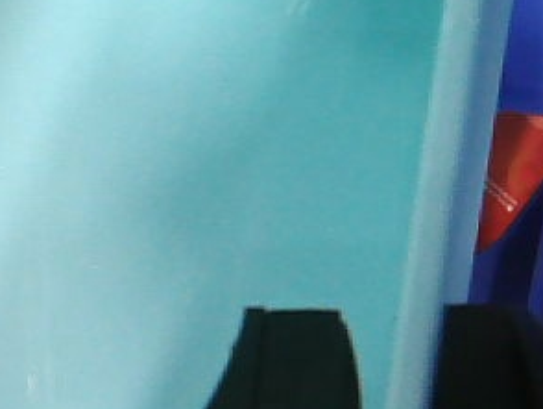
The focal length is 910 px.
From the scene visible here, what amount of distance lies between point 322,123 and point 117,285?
0.202 feet

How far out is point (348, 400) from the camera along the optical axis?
0.094m

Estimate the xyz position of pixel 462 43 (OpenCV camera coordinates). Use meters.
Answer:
(0.025, -0.021, 0.118)

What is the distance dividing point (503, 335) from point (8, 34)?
0.167 meters

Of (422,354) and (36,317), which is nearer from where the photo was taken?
(422,354)

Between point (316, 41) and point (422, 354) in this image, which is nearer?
point (422, 354)

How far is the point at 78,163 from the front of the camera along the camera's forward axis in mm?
223

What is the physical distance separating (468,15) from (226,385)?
58 mm

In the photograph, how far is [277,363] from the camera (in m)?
0.098

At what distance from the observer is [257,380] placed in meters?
0.096

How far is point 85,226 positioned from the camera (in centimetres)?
22.3

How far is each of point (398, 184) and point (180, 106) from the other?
0.056 m

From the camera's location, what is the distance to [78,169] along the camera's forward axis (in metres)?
0.223

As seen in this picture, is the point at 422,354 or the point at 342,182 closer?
the point at 422,354

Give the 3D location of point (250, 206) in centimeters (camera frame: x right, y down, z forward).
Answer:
(-0.5, 0.0, 21.6)

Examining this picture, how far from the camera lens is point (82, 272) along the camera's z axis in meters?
0.224

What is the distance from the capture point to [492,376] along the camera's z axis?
97 millimetres

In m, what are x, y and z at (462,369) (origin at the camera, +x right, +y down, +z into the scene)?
(0.021, 0.018, 0.099)

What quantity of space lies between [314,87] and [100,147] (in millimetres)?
53

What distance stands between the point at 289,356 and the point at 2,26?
0.527ft

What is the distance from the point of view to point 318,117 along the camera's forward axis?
0.710ft
